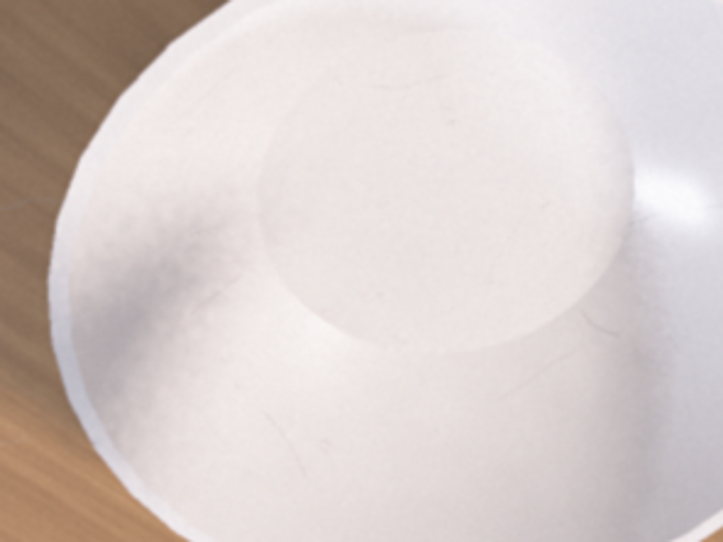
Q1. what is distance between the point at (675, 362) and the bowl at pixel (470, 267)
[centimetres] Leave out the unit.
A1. 4.2

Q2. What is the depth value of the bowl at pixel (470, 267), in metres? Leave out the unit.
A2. 0.226

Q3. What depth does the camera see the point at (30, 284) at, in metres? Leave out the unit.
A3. 0.229

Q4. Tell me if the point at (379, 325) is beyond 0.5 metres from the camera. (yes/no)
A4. No

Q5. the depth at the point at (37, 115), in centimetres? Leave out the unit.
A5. 20.8

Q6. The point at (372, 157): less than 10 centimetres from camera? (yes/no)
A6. No

